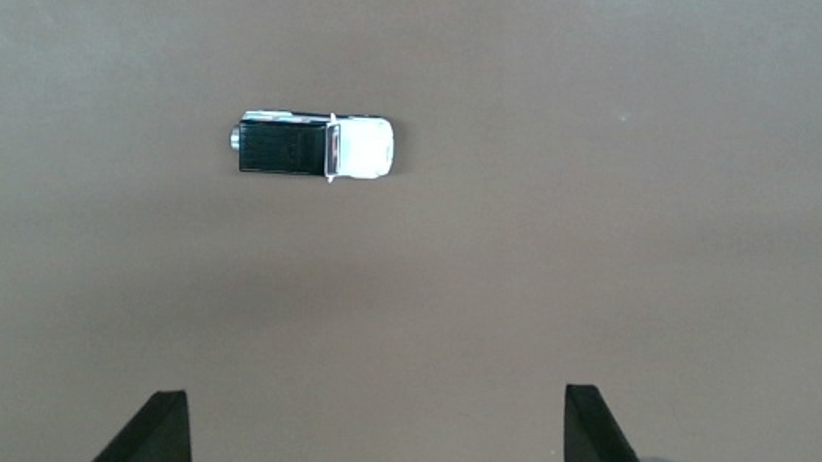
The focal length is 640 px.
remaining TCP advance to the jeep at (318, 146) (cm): 35.3
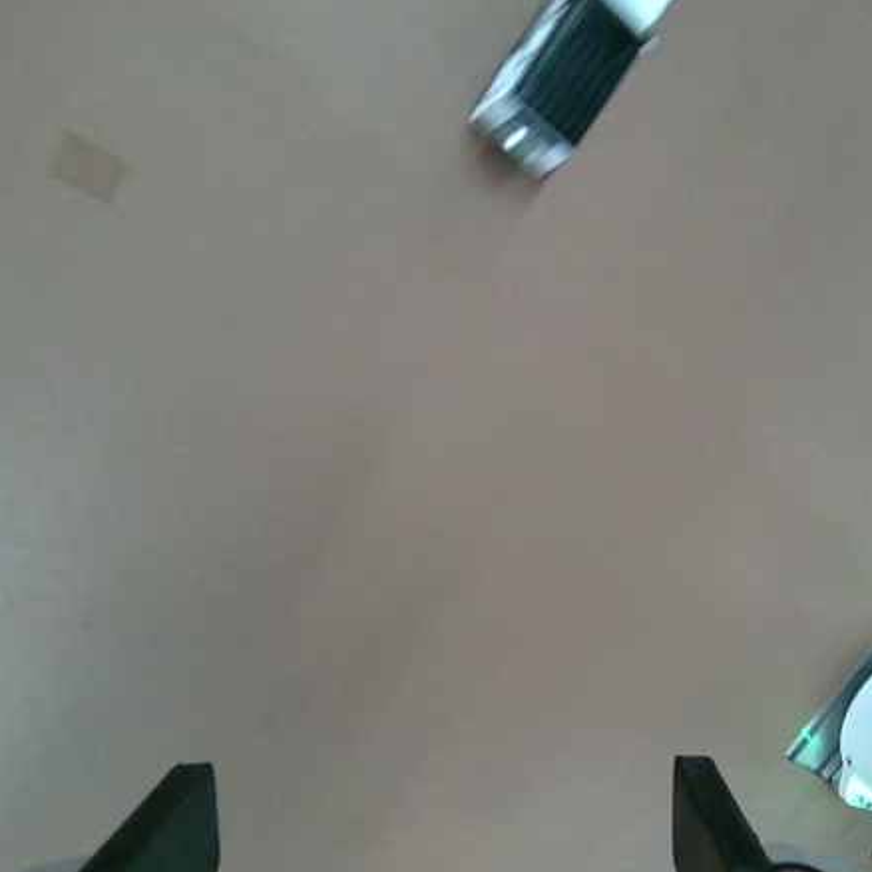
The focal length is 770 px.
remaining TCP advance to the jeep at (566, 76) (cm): 24.1
